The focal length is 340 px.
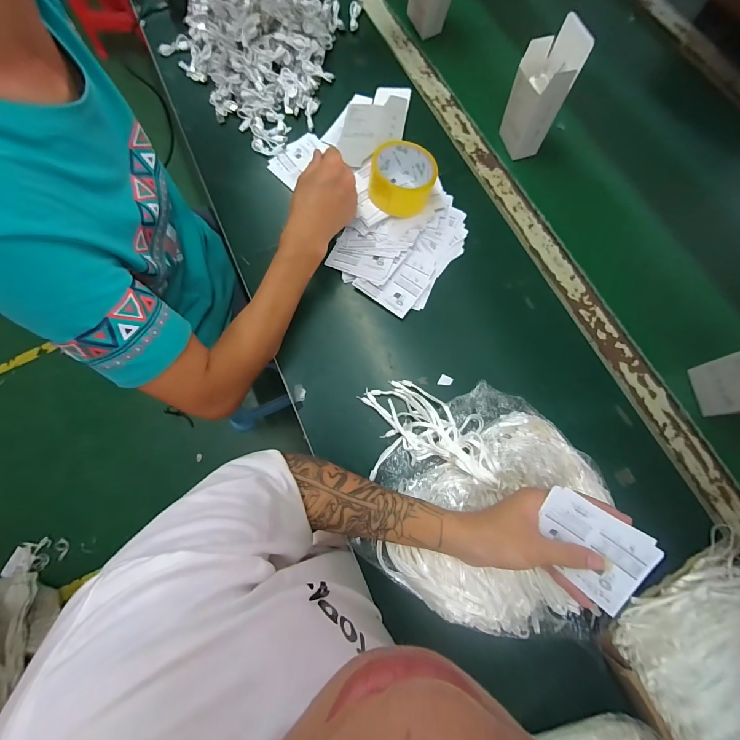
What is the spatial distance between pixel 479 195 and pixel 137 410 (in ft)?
4.179

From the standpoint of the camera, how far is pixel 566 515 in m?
0.332

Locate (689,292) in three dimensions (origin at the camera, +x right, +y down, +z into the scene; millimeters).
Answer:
(470, -113, 506)

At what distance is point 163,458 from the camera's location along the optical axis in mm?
1198

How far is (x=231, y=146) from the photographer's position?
1.904 ft

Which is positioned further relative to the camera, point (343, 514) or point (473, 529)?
point (343, 514)

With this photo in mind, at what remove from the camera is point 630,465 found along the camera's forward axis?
1.379 feet

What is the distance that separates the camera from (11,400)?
1233 mm

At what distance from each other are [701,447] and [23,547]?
1.711m

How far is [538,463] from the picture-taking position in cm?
39.3

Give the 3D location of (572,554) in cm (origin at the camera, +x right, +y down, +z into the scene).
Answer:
(18.6, 16.9, 31.6)

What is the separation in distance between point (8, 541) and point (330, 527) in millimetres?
1367

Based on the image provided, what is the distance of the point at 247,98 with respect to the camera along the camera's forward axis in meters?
0.583

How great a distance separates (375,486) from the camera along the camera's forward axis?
1.258 feet

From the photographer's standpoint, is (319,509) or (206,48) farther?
(206,48)

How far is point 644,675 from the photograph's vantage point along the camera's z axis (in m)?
0.325

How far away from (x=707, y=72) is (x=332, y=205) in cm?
69.8

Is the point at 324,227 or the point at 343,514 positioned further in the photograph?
the point at 324,227

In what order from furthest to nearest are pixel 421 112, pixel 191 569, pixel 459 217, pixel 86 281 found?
pixel 421 112 → pixel 459 217 → pixel 86 281 → pixel 191 569

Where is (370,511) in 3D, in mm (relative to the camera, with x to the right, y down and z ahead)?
(1, 151, 366)

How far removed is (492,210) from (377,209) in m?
0.180

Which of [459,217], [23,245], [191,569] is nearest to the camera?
[191,569]

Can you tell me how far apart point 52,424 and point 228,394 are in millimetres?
1237
